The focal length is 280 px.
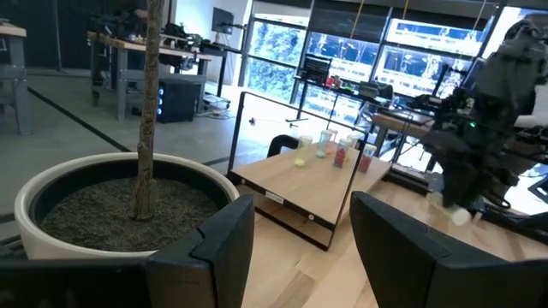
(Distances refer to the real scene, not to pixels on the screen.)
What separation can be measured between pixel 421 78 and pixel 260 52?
97.74 inches

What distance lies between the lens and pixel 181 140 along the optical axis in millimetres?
2783

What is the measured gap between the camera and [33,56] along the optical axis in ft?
11.739

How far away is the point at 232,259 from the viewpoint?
73mm

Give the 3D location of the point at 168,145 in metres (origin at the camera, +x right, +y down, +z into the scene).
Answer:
(-1.026, -0.113, 2.618)

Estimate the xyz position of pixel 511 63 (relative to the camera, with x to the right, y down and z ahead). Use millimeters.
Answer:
(303, -120, 354)

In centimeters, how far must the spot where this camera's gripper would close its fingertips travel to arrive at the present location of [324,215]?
29.6

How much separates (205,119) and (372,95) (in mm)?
2141

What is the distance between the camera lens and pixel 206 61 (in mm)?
3494

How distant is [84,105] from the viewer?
10.540 feet

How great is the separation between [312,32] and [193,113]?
2220 mm

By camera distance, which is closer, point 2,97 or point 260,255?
point 260,255

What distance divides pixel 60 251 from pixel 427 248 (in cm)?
15.5

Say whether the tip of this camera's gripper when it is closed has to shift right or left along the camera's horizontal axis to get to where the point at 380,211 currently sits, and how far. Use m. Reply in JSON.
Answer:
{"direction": "right", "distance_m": 0.021}

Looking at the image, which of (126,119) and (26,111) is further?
(126,119)

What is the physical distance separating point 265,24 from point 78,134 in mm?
3225

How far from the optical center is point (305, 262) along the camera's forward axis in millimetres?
364

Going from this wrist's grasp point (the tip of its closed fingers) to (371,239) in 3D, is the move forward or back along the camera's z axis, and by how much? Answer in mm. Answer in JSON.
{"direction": "back", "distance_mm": 23}

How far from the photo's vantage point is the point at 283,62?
14.671ft

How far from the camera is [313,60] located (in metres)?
3.993

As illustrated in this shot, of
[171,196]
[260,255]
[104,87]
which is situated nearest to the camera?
[171,196]

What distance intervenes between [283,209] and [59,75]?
16.682 feet

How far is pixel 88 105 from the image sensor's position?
325.0cm

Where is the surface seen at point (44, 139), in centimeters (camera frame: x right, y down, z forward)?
(-187.5, -13.8, 221.7)

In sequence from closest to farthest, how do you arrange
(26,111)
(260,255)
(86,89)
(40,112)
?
(260,255) < (26,111) < (40,112) < (86,89)

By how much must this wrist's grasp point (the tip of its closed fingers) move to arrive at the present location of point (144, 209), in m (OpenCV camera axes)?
(-0.100, 0.017, 0.078)

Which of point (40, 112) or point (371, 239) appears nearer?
point (371, 239)
